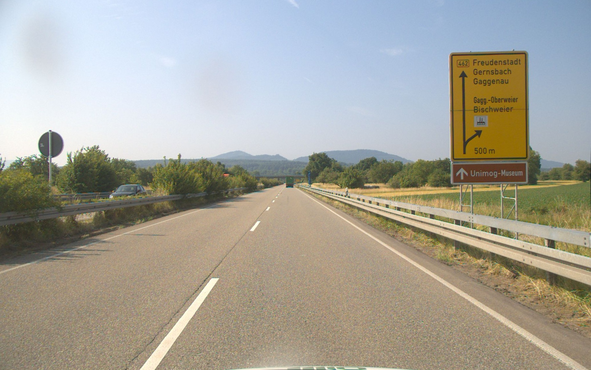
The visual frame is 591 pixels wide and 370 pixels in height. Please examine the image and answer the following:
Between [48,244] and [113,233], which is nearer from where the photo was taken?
[48,244]

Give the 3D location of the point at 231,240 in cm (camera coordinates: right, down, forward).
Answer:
(-189, 151, 1353)

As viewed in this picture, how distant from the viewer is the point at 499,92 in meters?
15.3

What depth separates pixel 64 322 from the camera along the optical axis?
5.49 meters

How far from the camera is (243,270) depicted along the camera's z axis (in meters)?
8.84

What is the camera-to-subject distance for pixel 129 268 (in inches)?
351

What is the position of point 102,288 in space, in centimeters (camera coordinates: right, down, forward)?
(-287, 147, 724)

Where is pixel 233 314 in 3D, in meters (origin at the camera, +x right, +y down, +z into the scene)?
(-0.79, 1.49, 5.85)

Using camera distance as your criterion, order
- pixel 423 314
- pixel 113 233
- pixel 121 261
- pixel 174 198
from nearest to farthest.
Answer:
pixel 423 314 → pixel 121 261 → pixel 113 233 → pixel 174 198

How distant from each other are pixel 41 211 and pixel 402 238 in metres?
10.1

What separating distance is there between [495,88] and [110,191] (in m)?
46.3

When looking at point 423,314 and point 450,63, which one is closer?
point 423,314

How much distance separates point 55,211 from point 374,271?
9847 mm

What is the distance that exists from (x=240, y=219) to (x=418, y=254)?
36.3ft

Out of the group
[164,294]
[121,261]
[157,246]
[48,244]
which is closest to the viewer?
[164,294]

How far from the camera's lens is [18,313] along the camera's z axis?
583 centimetres

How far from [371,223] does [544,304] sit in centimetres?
1293

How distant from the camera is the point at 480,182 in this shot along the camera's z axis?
15.4m

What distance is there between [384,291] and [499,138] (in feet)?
32.4

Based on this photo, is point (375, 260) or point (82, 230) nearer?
point (375, 260)

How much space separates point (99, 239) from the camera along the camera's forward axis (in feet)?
44.0

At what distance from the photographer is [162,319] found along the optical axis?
5628mm

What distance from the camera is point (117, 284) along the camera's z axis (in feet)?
24.6
